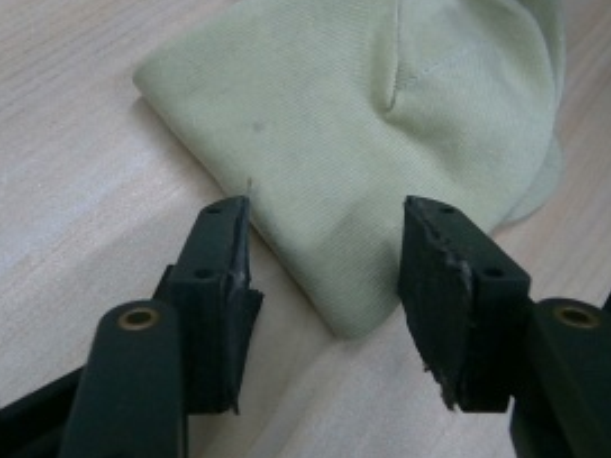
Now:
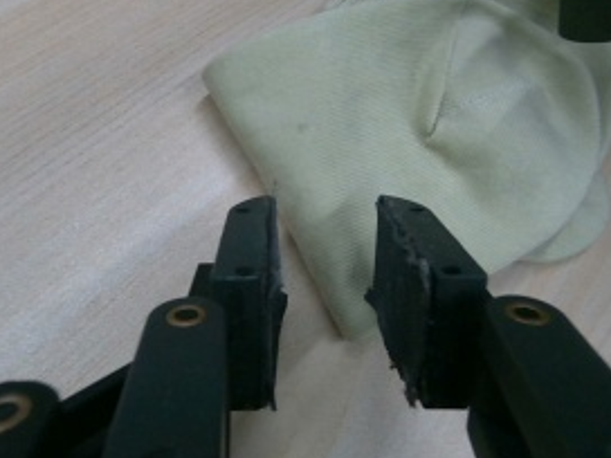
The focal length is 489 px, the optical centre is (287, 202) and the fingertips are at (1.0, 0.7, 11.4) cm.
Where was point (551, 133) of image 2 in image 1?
[509, 92]
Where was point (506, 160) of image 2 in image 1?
[470, 127]
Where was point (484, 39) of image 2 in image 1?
out of view
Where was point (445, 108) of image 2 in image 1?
[402, 80]
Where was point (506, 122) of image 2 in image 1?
[466, 87]
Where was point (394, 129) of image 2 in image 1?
[352, 109]
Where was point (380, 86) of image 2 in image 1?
[331, 65]
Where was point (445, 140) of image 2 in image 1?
[407, 113]
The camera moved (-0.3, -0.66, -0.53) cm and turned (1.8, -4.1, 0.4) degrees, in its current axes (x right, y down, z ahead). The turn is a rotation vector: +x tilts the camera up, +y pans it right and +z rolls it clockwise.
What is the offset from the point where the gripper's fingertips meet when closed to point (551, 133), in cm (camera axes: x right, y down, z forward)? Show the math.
In image 1: (509, 92)
Lens distortion: small
With the camera's turn undone = (509, 92) rotated by (-1.8, 4.1, -0.4) degrees = (550, 103)
Parallax in y = 103 - 133 = -30 px
Pixels from centre = 103 - 202 = -99 px
Depth = (focal length * move down - pixels from centre * move ahead) / parallax = (489 * (-0.66) - (-99) * (-0.53)) / (-30) = (-322.74 - 52.47) / (-30) = -375.21 / (-30) = 12.5 cm
Right of the camera = (x - centre x) * depth / focal length = (551 - 287) * 12.5 / 489 = 6.7 cm
Down from the camera = (y - centre y) * depth / focal length = (133 - 202) * 12.5 / 489 = -1.8 cm
Offset = (right, down, depth) - fingertips = (6.7, -1.8, 12.5) - (1.0, 0.7, 11.4) = (5.7, -2.5, 1.1) cm
If I closed now, would that point be between the fingertips? no
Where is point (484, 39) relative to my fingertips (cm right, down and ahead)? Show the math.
In image 1: out of view, so can't triangulate
Depth by eye: about 12.8 cm
Right of the camera = (x - centre x) * depth / focal length = (484 - 287) * 12.8 / 489 = 5.2 cm
Down from the camera = (y - centre y) * depth / focal length = (39 - 202) * 12.8 / 489 = -4.3 cm
Offset = (right, down, depth) - fingertips = (5.2, -4.3, 12.8) - (1.0, 0.7, 11.4) = (4.2, -5.0, 1.4) cm
If I closed now, would that point be between the fingertips? no
